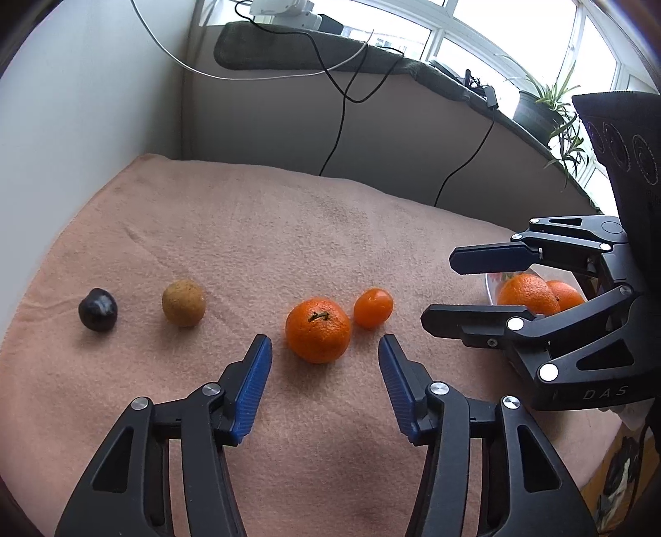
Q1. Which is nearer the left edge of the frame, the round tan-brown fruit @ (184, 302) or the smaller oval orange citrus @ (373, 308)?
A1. the round tan-brown fruit

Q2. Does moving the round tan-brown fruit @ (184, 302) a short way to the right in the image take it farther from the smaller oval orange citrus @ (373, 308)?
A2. no

